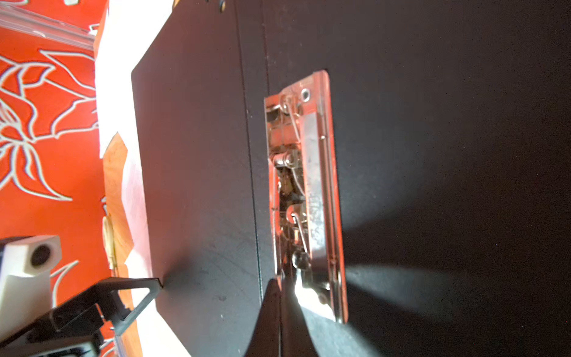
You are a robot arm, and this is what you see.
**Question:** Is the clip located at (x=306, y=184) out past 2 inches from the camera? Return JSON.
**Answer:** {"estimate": true}

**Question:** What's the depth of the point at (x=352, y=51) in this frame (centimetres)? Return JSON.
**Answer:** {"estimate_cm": 7.4}

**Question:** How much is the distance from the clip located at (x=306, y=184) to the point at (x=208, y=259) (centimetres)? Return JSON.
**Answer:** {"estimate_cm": 11.7}

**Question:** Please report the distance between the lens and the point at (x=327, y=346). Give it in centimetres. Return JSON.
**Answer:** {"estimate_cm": 9.6}

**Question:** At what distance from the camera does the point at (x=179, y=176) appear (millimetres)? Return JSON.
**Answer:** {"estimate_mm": 188}

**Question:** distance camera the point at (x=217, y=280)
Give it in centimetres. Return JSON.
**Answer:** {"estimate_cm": 15.9}

